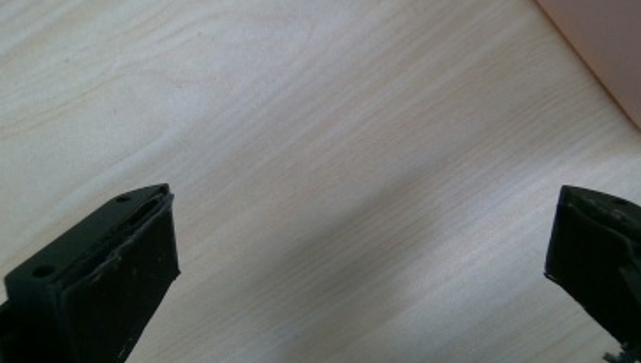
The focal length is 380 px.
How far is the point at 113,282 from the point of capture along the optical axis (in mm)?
68

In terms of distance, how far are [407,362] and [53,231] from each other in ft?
0.463

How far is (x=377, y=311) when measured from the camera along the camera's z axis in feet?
0.463

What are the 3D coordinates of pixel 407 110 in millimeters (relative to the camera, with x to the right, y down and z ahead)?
(33, -27, 143)

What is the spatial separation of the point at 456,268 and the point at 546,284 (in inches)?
1.34

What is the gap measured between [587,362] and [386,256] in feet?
0.274

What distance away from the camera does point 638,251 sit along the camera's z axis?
6.7 cm

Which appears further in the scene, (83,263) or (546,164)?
(546,164)

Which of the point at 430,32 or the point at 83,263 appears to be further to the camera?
the point at 430,32

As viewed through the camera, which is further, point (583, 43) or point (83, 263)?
point (583, 43)

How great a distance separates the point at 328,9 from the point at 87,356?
0.132 meters

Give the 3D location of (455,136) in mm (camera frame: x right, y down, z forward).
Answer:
(51, -17, 143)

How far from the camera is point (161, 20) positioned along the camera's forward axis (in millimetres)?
146

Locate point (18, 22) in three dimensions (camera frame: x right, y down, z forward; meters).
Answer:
(-0.116, -0.062, 0.147)

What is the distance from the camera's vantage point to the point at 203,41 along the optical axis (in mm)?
146

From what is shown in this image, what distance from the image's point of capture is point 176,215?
0.144 meters

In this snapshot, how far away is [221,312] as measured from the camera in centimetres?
14.2

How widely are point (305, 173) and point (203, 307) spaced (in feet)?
0.205

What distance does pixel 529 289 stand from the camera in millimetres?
140

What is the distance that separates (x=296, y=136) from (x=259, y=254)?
46 millimetres

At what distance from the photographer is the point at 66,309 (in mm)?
57
